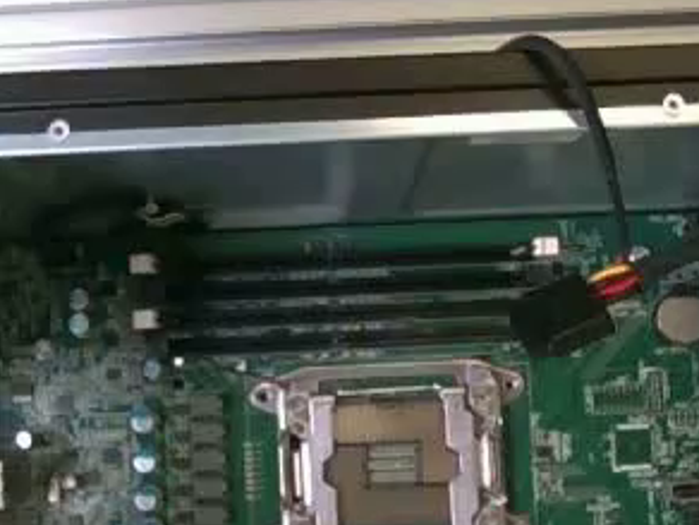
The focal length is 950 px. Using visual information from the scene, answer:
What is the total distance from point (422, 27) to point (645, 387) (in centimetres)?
17.1

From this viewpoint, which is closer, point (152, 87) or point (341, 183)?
point (152, 87)

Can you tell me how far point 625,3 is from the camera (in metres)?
0.403

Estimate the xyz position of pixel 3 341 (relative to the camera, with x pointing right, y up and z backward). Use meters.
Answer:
(-0.132, -0.030, -0.356)

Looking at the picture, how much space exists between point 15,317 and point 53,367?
24mm

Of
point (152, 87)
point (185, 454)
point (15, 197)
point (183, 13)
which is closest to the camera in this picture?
point (152, 87)

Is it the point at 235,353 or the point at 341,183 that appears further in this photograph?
the point at 235,353

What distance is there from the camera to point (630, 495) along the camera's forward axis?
0.351 metres

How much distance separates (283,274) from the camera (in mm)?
359

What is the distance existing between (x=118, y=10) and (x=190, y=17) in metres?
0.030

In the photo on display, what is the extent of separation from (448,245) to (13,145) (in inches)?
7.38

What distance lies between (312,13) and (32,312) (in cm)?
16.6

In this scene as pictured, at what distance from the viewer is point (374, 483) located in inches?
13.71

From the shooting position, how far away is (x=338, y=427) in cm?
35.1

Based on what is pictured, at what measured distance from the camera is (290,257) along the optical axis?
361mm

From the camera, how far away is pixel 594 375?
358mm

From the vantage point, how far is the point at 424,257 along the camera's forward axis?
1.184 feet

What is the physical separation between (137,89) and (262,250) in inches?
5.94

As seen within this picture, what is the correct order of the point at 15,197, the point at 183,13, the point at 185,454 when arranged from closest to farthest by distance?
the point at 15,197 → the point at 185,454 → the point at 183,13

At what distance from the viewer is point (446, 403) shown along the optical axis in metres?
0.350

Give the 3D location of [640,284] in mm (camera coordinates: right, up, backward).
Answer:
(71, -6, -231)

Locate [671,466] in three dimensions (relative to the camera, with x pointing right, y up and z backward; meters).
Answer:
(0.122, -0.077, -0.353)
